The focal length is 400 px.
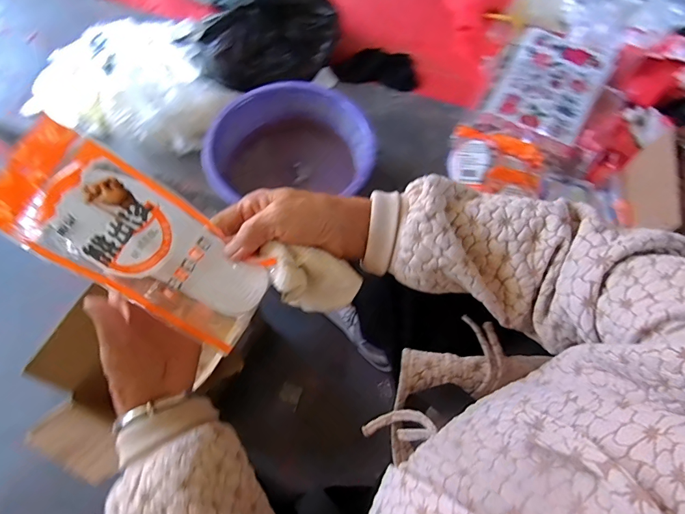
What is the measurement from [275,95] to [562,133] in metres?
0.571

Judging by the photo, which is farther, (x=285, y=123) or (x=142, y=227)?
(x=285, y=123)

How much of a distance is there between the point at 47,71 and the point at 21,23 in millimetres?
261

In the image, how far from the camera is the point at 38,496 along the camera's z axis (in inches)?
28.58

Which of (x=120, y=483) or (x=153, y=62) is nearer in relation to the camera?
(x=120, y=483)

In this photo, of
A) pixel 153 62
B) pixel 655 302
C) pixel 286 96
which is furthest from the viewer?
pixel 153 62

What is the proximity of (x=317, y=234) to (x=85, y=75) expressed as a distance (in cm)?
89.0

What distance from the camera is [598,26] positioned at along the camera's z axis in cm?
88.7

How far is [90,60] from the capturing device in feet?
3.018

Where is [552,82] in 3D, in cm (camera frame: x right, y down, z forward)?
(44.9, -37.4, 86.0)

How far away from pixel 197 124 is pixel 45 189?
0.528 metres

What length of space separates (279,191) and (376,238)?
90mm

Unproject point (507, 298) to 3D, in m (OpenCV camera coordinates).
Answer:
(0.142, 0.036, 0.347)

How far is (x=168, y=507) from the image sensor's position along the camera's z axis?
0.836 feet

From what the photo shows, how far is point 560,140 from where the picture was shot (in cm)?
79.6

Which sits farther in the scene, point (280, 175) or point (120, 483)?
point (280, 175)

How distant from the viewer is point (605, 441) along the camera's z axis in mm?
200

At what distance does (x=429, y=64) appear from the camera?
93.5 centimetres

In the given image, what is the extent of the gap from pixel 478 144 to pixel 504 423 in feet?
2.050

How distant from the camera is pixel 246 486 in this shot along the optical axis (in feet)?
1.010

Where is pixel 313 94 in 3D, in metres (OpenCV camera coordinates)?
(-0.054, -0.301, 0.743)

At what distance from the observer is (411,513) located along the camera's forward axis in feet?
0.749

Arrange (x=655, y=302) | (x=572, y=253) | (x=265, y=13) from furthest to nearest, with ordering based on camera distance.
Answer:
1. (x=265, y=13)
2. (x=572, y=253)
3. (x=655, y=302)
